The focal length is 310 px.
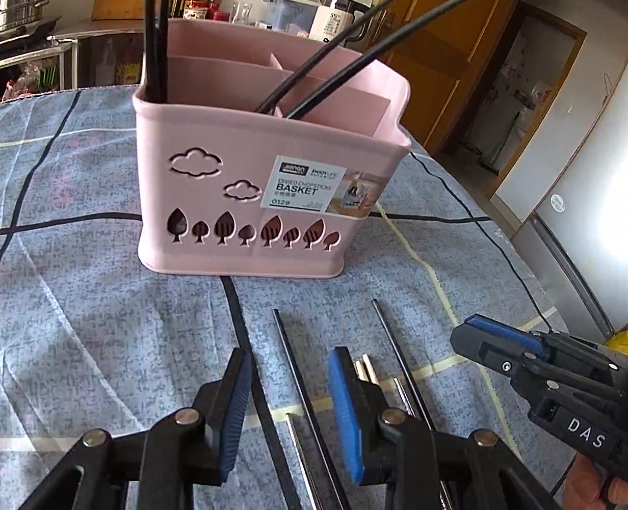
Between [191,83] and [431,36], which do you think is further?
[431,36]

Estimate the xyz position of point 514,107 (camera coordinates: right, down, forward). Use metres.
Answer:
(2.449, -1.804, 2.913)

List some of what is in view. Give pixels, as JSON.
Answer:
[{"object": "steel steamer pot", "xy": [19, 5]}]

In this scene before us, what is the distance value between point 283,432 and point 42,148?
1.090 ft

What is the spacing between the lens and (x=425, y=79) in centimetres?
134.9

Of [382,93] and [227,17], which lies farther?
[227,17]

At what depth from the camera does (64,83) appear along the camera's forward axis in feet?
2.189

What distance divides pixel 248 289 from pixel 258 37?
0.167 metres

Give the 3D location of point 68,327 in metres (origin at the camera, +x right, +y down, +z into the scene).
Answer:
(-0.131, 0.037, 0.127)

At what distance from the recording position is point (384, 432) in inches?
2.85

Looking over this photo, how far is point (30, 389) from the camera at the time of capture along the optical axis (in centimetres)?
9.6

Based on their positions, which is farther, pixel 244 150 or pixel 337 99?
pixel 337 99

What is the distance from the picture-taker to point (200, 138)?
12.7 centimetres

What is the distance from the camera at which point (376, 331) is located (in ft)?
0.665

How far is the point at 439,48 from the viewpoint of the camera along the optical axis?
1.218 metres

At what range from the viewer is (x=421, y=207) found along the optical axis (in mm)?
344

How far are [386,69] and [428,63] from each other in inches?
58.17

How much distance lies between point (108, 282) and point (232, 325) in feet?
0.262
